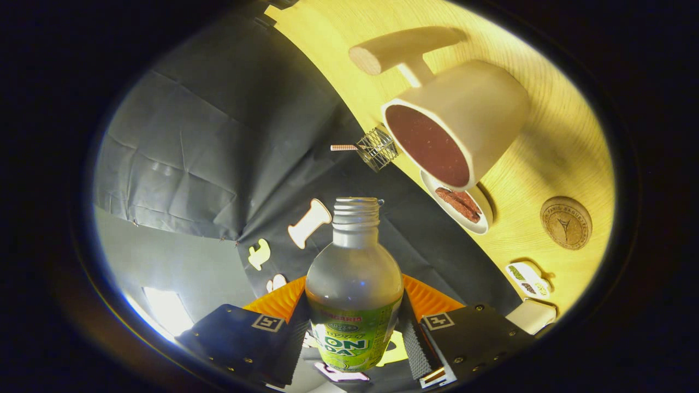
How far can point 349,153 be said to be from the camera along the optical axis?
2.871 ft

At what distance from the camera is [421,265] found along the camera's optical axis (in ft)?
1.77

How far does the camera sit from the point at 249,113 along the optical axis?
2.005 ft

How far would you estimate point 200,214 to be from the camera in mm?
864

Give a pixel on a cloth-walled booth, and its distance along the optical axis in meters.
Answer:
(218, 136), 0.619 meters

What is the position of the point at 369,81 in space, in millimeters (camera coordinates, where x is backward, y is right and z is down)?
(-258, 29, -263)

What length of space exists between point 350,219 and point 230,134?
891 millimetres

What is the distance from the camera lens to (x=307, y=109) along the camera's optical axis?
2.308ft

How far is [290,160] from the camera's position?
873 mm

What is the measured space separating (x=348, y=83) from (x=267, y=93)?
1.633ft

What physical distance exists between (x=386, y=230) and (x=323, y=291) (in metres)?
0.58

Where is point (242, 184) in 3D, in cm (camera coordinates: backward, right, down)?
(-85.8, -62.5, -12.4)

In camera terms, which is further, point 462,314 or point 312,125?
point 312,125

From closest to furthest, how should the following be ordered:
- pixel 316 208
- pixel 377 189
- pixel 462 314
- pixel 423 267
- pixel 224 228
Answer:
pixel 462 314
pixel 423 267
pixel 377 189
pixel 316 208
pixel 224 228

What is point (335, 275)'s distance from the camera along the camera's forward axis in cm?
8.9

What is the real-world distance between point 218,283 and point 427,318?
1354 mm

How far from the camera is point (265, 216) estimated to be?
3.357 ft

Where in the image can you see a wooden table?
(557, 142)

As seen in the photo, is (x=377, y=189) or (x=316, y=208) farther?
(x=316, y=208)
